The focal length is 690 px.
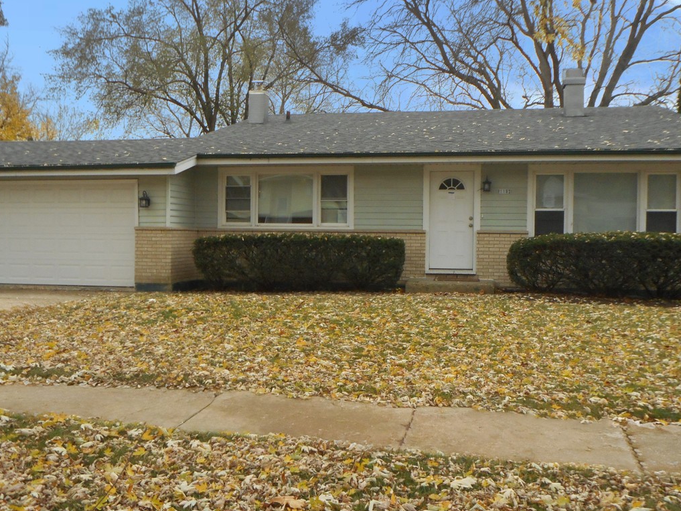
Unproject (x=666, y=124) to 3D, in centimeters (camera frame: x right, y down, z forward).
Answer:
(679, -273, 1466)

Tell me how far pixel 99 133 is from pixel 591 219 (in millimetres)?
23832

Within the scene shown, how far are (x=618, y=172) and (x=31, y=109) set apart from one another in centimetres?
2697

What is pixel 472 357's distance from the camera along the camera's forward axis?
23.8ft

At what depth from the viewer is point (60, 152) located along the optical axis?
15.2m

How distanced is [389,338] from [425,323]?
3.43 feet

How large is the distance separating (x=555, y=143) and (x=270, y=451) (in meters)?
10.5

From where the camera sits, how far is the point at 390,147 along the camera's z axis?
1384 centimetres

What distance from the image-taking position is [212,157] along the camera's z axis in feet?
45.9

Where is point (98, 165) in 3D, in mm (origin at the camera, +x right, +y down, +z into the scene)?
(-4749, -1758, 13365)

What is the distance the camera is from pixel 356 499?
3.76 metres

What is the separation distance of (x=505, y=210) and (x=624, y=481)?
1009 cm

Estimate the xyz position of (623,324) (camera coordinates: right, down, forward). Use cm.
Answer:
(372, 91, 925)

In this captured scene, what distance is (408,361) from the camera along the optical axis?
711 cm

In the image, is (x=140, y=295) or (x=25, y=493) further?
(x=140, y=295)

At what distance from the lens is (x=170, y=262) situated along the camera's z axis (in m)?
13.4

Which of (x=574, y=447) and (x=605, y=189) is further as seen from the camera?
(x=605, y=189)

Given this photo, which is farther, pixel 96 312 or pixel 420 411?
pixel 96 312

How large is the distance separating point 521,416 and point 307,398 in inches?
69.1

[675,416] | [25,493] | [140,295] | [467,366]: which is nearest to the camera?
[25,493]

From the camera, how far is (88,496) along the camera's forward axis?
375 centimetres

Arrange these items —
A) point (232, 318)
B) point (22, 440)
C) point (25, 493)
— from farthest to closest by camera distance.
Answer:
point (232, 318) → point (22, 440) → point (25, 493)

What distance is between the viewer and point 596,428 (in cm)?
518
